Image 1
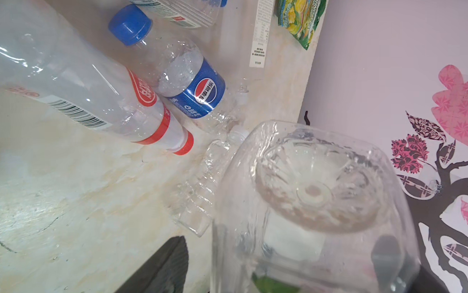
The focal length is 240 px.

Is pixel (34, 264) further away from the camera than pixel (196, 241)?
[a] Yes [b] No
b
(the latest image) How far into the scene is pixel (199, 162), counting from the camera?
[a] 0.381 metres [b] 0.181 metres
a
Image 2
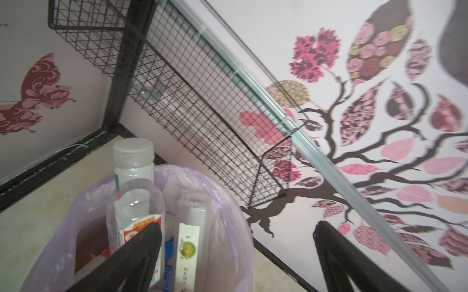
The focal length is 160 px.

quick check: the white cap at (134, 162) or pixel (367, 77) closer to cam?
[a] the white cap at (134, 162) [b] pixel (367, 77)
a
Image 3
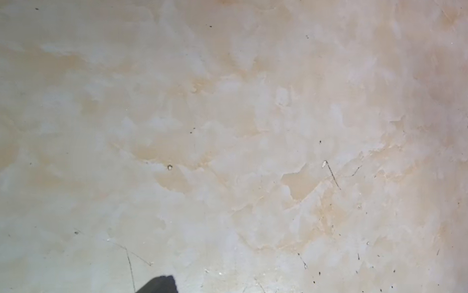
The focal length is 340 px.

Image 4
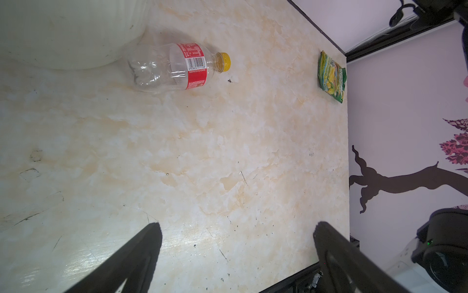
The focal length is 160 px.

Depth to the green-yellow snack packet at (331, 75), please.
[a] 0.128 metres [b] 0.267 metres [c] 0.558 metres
c
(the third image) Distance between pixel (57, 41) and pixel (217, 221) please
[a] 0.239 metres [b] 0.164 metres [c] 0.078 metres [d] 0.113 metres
b
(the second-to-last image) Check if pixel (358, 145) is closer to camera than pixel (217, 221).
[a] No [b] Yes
a
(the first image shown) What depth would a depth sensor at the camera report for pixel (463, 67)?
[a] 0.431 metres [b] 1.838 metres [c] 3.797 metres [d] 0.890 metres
a
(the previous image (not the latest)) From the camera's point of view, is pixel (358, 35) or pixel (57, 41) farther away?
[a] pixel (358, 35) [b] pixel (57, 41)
a
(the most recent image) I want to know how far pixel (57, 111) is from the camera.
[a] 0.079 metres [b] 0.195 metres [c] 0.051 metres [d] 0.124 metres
b
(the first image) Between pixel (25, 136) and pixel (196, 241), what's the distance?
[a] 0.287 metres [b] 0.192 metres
a
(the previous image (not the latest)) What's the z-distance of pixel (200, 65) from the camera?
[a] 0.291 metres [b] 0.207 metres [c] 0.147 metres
a
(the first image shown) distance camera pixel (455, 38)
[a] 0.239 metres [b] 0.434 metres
b
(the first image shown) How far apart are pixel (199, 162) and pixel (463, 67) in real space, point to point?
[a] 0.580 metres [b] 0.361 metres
a
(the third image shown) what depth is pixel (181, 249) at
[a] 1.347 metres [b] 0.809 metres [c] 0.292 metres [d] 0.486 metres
c
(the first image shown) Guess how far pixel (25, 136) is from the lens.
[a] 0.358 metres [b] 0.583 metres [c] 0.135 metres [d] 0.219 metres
d
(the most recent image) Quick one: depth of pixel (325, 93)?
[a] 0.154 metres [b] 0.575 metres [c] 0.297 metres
b
